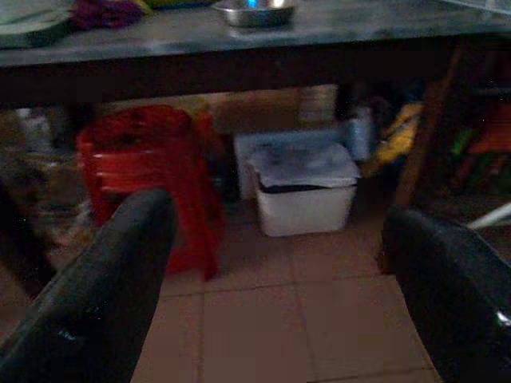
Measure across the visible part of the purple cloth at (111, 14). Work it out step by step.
True span ≈ 12.8 cm
Edge pixels: (73, 14), (142, 14)
Span in the image = 142 − 73 = 69 px
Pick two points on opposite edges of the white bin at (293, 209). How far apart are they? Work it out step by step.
True span ≈ 29.7 cm
Edge pixels: (260, 212), (350, 205)
Span in the image = √((350 − 260)² + (212 − 205)²) = 90 px
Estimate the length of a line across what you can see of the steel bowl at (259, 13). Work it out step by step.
True span ≈ 12.3 cm
Edge pixels: (220, 13), (293, 13)
Span in the image = 293 − 220 = 73 px
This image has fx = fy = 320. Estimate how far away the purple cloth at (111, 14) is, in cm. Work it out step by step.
Distance from the camera = focal length × true span ÷ span in the image = 320 × 12.8 ÷ 69 = 59.4 cm
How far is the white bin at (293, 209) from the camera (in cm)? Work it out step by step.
Distance from the camera = focal length × true span ÷ span in the image = 320 × 29.7 ÷ 90 = 105.6 cm
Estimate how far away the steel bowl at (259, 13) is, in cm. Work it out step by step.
Distance from the camera = focal length × true span ÷ span in the image = 320 × 12.3 ÷ 73 = 53.9 cm
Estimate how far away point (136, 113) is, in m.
0.903
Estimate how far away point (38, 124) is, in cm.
103.0
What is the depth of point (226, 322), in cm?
90.7
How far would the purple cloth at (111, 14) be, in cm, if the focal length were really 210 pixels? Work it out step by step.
Distance from the camera = focal length × true span ÷ span in the image = 210 × 12.8 ÷ 69 = 39.0 cm
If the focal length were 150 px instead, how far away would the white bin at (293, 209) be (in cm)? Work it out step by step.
Distance from the camera = focal length × true span ÷ span in the image = 150 × 29.7 ÷ 90 = 49.5 cm
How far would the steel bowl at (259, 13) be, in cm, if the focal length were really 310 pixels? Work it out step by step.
Distance from the camera = focal length × true span ÷ span in the image = 310 × 12.3 ÷ 73 = 52.2 cm
